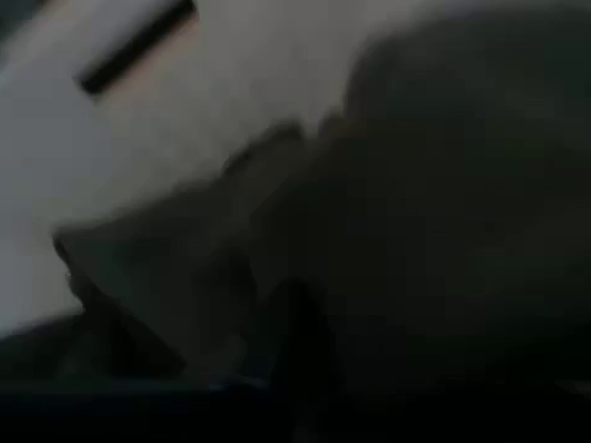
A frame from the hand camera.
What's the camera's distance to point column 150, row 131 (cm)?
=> about 26.1 centimeters
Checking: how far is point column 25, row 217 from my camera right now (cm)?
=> about 24.0 centimeters
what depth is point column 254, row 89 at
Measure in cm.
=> about 29.1 centimeters
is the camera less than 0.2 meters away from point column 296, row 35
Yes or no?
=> no
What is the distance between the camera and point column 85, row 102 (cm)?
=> about 22.1 centimeters
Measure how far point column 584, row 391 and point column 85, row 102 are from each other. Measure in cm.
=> about 24.8 centimeters
